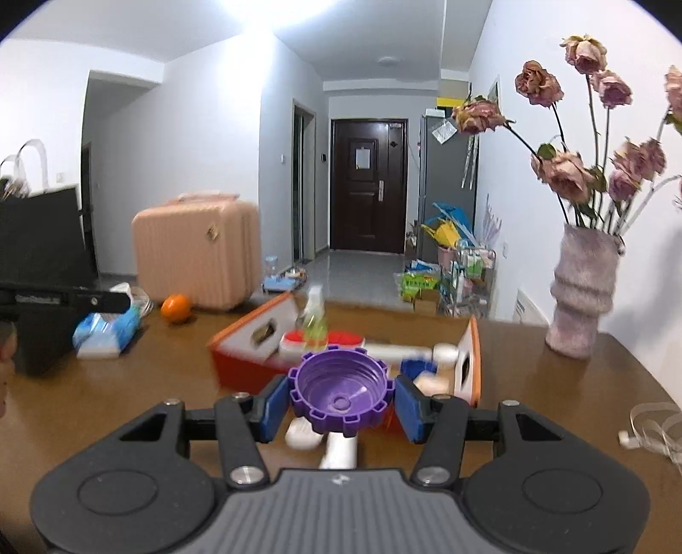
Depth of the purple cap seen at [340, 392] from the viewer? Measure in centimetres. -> Roughly 15.0 centimetres.
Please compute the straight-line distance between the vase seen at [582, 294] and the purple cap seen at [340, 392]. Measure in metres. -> Roughly 0.512 metres.
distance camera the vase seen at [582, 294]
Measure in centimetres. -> Roughly 43.7 centimetres.
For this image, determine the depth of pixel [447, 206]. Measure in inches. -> Roughly 104.2 inches.
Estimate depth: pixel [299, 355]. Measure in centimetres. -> Roughly 47.5 centimetres.
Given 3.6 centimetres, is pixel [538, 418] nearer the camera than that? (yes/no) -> No.
